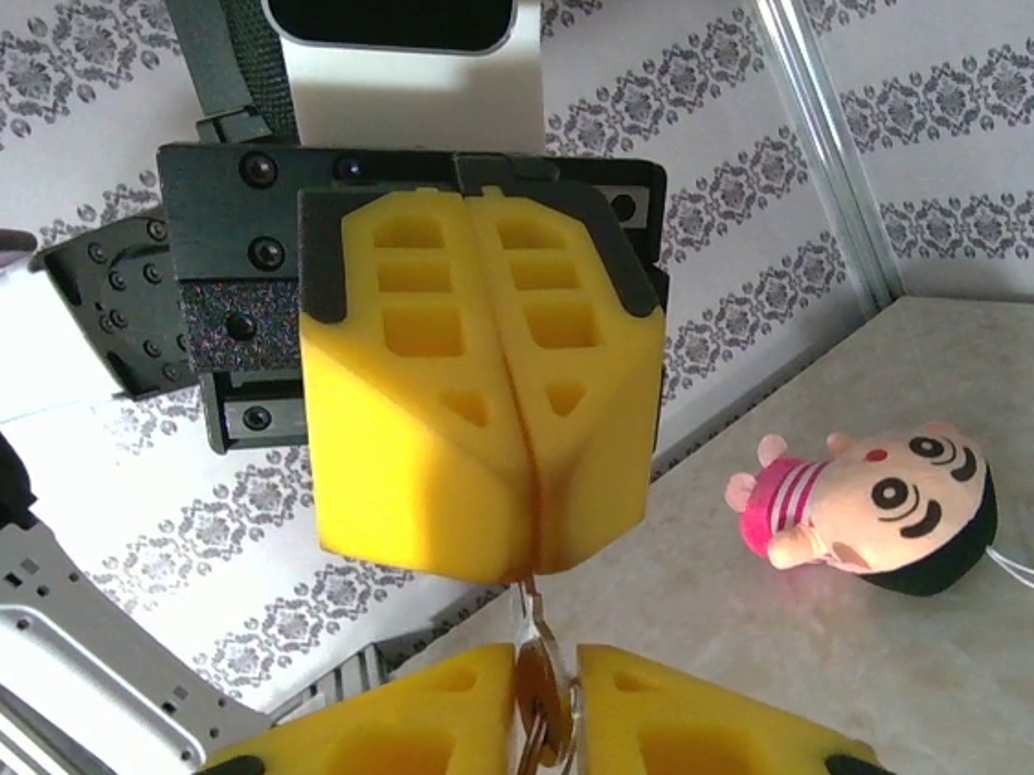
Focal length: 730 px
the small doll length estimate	16.9cm.
